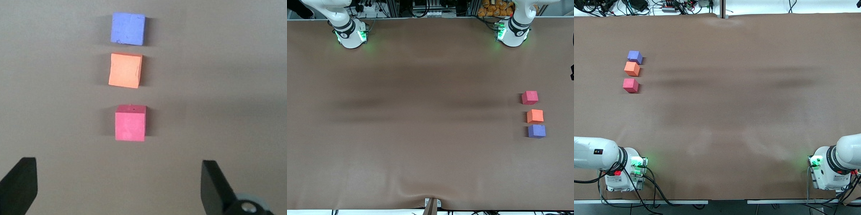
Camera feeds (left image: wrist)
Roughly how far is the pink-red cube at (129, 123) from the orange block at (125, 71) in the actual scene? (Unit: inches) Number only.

4

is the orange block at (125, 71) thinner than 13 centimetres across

yes

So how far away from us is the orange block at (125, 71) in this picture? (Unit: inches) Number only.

22

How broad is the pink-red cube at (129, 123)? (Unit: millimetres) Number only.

63

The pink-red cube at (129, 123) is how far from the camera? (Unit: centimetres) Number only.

56

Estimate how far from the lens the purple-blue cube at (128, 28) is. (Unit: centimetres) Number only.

54

